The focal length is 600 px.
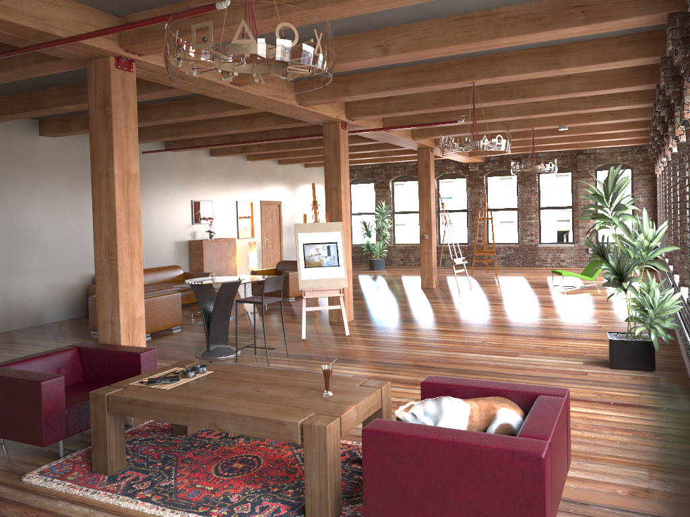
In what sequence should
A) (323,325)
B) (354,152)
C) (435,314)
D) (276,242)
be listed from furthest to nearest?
(276,242) > (354,152) > (435,314) > (323,325)

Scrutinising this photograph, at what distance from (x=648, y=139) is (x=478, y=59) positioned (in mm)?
8986

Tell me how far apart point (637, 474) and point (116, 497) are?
124 inches

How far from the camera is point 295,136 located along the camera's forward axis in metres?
10.4

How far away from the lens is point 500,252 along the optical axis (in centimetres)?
1721

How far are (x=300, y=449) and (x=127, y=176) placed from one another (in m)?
2.80

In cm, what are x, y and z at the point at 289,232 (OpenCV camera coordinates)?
(-158, 5, 1694)

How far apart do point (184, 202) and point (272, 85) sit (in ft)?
33.7

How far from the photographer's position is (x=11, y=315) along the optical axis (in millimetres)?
9404

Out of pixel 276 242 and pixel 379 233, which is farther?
pixel 379 233

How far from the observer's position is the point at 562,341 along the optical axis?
7.44m

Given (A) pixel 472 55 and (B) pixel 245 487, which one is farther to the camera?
(A) pixel 472 55

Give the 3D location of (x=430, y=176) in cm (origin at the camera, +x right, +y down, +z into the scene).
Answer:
(186, -120, 1304)

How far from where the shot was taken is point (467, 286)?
1329 cm

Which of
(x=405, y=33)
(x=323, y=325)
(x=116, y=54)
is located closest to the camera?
(x=116, y=54)

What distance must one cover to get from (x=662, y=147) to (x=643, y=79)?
307 cm

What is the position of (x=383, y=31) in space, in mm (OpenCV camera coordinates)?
(362, -1862, 5581)

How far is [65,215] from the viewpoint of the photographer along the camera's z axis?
10.3 meters

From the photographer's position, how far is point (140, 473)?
385cm

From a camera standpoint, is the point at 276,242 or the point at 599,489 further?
the point at 276,242

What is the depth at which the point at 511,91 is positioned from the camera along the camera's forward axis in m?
7.95

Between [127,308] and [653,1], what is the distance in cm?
498

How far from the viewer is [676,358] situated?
6450mm
